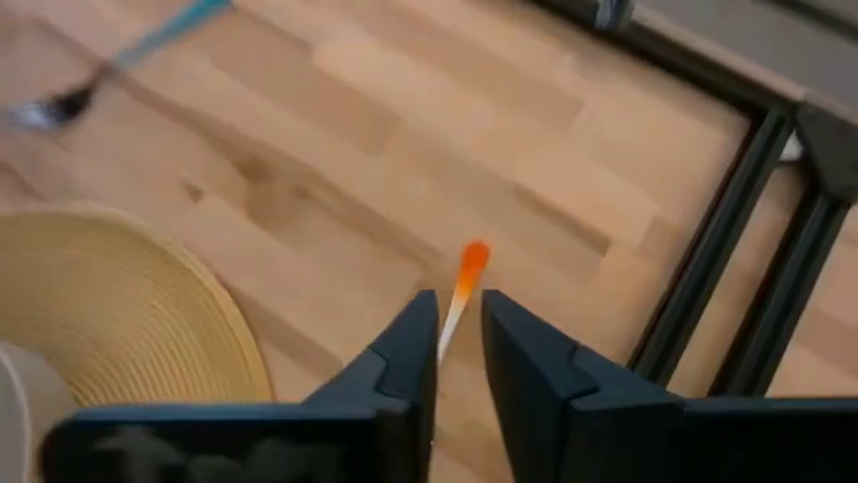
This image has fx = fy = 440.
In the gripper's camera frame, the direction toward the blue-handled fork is up.
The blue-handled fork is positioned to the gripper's left.
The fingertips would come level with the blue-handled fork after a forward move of 0.261 m.
